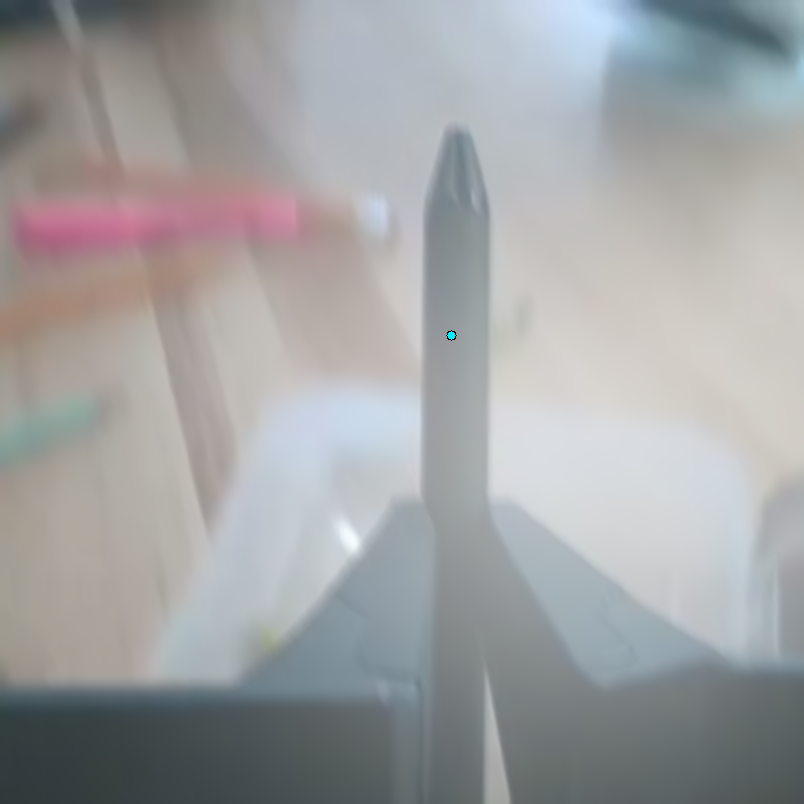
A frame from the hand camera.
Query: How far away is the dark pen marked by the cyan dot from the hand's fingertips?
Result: 3.0 centimeters
